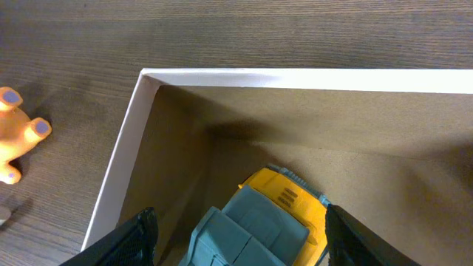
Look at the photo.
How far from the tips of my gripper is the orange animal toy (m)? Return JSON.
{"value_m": 0.27}
